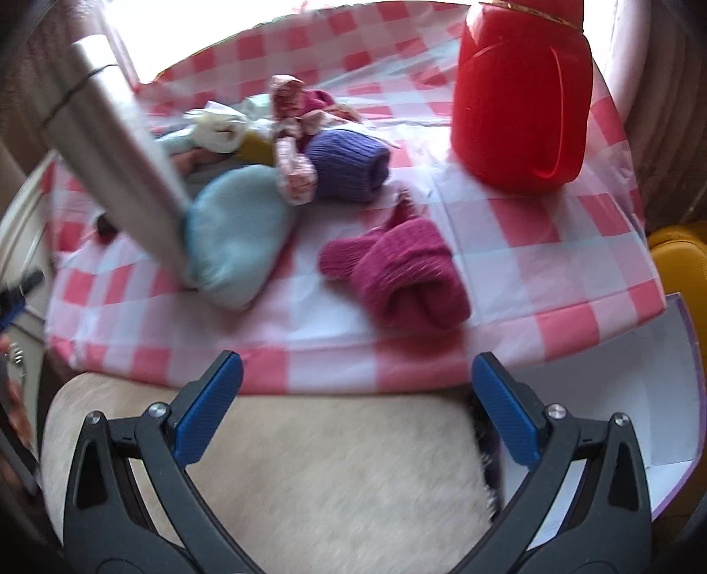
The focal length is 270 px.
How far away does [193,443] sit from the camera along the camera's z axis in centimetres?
6.1

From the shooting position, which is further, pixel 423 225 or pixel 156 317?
pixel 156 317

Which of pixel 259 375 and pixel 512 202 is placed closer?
pixel 259 375

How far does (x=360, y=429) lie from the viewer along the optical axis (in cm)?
12.4

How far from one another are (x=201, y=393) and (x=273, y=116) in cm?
21.0

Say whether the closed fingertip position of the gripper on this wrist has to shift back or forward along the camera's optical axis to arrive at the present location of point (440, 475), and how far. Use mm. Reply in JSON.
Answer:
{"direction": "back", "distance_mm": 21}

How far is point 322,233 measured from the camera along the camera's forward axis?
21.1cm

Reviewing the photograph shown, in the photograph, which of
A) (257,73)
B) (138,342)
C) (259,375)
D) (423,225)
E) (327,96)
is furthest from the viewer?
(257,73)

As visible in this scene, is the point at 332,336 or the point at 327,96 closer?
the point at 332,336

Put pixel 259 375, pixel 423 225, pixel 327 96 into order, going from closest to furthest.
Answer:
pixel 423 225 < pixel 259 375 < pixel 327 96

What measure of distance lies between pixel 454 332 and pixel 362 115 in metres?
0.30

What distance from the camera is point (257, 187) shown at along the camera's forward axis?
0.19m

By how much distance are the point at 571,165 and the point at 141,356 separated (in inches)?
14.99

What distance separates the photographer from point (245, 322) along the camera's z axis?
18.1cm

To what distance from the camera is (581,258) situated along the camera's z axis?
6.19 inches

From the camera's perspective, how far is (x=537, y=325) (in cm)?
14.2

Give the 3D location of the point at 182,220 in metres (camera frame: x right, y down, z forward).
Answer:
(-0.131, -0.040, 0.170)

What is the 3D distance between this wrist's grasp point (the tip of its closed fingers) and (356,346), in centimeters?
3.1

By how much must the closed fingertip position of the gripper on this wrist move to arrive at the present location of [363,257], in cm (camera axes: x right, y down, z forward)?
(0.2, -4.6, 1.7)

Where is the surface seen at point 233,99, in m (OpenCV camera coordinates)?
(-0.260, -0.366, 0.438)

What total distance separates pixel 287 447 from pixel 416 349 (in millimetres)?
90

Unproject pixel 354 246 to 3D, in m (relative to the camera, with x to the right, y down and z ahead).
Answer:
(-0.002, -0.017, 0.163)

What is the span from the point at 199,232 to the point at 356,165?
122mm

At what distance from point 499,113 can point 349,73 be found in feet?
1.27

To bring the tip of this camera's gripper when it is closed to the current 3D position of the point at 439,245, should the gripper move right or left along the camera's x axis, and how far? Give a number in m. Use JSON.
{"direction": "right", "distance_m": 0.038}

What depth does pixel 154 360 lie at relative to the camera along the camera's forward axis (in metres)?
0.18

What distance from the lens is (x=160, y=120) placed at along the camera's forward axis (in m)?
0.40
